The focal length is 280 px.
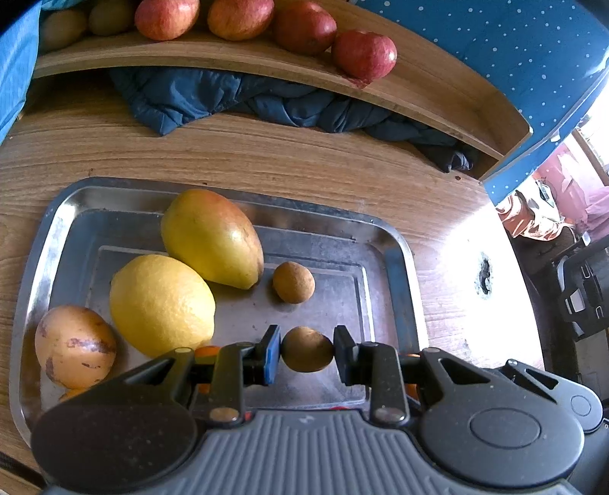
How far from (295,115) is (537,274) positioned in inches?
81.12

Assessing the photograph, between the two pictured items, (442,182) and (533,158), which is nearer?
(442,182)

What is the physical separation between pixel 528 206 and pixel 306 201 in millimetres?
1494

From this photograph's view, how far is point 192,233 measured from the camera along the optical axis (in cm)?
14.6

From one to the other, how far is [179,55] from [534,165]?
24.68 inches

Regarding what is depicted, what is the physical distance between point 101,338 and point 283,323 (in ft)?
0.392

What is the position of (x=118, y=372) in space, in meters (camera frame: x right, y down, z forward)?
(-0.116, 0.067, 0.135)

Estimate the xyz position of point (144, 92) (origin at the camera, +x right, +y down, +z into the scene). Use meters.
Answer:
(-0.157, -0.165, 0.202)

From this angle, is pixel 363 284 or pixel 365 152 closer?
pixel 363 284

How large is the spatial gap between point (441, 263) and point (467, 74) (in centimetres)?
31.5

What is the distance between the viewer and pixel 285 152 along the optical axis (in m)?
0.264

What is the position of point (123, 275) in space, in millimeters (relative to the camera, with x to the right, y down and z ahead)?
(-93, 6, 121)

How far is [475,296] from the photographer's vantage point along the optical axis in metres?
0.276

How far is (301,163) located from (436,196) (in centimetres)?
17.9

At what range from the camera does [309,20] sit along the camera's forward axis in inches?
7.99

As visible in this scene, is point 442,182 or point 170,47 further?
point 442,182

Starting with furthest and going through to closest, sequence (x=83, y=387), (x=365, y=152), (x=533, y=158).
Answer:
(x=533, y=158) > (x=365, y=152) > (x=83, y=387)

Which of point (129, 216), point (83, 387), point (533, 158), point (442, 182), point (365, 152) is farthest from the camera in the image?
point (533, 158)

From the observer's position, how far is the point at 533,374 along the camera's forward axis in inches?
4.99

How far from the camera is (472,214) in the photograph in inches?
13.45

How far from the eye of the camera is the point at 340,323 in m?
0.207

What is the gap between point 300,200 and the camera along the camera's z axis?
244 mm

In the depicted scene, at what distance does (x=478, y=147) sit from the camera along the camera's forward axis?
32.7 cm
